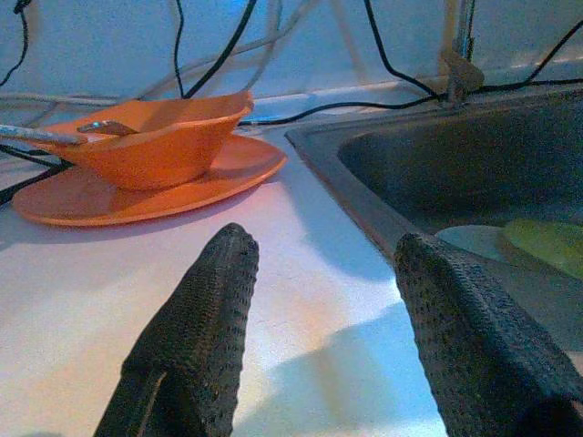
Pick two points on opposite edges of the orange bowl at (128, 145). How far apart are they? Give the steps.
Physical span ≈ 13.2 cm
Edges: (48, 151), (227, 138)
Span in the image = √((227 − 48)² + (151 − 138)²) = 179 px
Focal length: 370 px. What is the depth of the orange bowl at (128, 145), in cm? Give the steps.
Depth = focal length × physical span ÷ span in the image = 370 × 13.2 ÷ 179 = 27.3 cm
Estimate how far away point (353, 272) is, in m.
0.192
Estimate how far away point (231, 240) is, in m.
0.089
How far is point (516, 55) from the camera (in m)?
0.564
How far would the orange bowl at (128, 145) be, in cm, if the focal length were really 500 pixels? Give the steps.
Depth = focal length × physical span ÷ span in the image = 500 × 13.2 ÷ 179 = 36.9 cm
